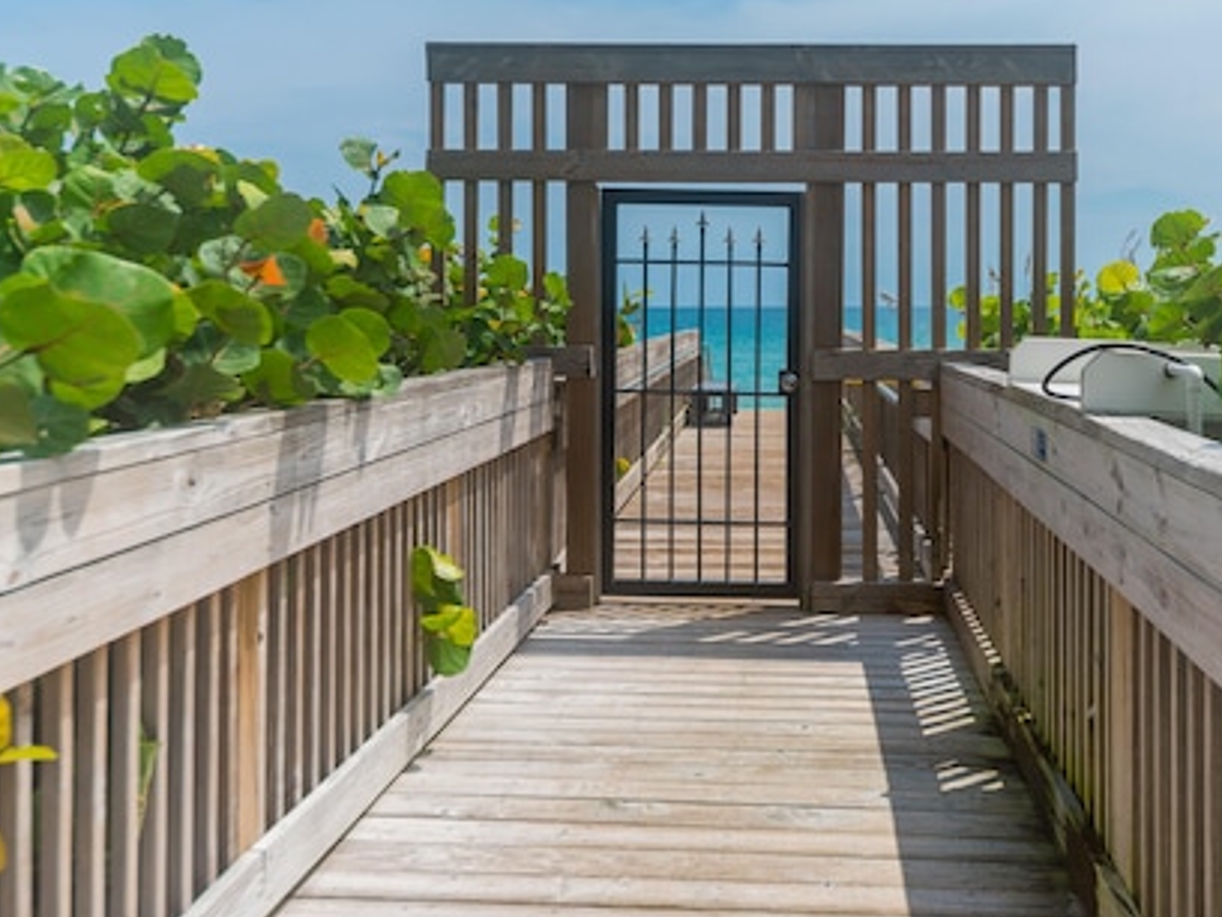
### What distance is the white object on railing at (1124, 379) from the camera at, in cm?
It's 379.0 centimeters away.

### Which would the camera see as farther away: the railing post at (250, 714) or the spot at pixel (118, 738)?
The railing post at (250, 714) is the farther one.

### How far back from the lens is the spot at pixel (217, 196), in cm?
365.9 centimeters.

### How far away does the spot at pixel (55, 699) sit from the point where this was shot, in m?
Maybe 2.947 meters.

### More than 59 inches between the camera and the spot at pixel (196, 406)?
yes

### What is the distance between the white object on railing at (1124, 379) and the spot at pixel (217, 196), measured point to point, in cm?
approx 247.4 centimeters

